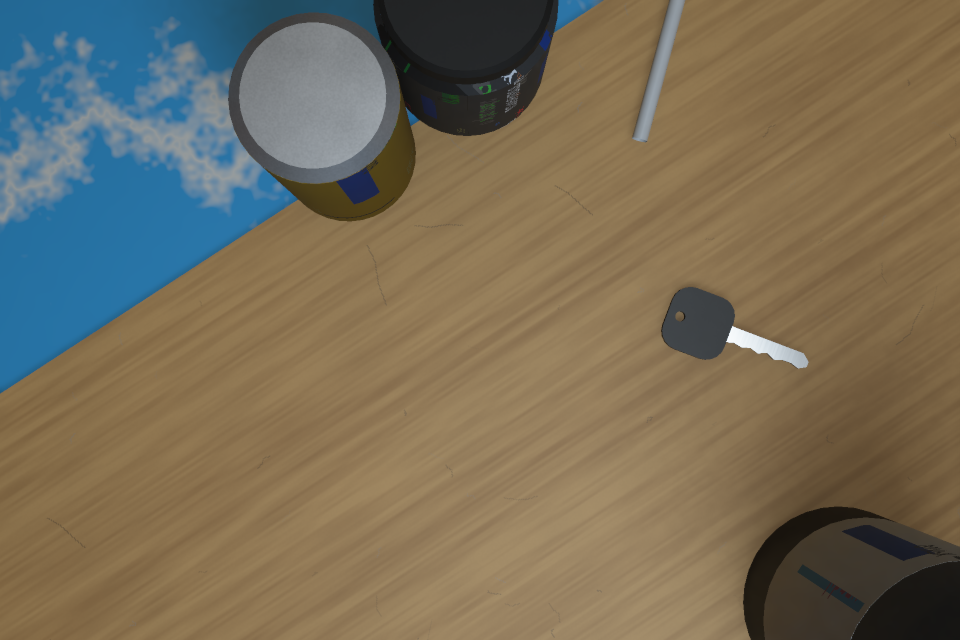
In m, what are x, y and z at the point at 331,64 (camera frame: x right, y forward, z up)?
(-0.045, 0.440, 0.078)

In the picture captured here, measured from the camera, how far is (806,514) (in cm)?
56.6

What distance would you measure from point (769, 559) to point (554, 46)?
218 millimetres

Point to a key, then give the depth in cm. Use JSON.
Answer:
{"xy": [715, 329], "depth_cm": 56.9}

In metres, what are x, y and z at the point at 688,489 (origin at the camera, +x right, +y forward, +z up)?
(0.083, 0.571, -0.067)

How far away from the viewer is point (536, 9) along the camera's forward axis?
461 mm

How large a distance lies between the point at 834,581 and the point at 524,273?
0.18m

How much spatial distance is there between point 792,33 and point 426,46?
0.18 metres

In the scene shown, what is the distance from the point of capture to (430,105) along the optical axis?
515 mm

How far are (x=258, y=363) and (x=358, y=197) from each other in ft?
0.35

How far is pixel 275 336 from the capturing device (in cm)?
57.2

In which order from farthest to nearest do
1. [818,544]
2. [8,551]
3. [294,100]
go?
[8,551]
[818,544]
[294,100]

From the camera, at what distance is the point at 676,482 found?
0.57 m

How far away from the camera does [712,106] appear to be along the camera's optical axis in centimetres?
57.5

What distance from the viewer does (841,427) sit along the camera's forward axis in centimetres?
57.2

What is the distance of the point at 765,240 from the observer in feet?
1.88

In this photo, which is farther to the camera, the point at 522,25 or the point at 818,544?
the point at 818,544
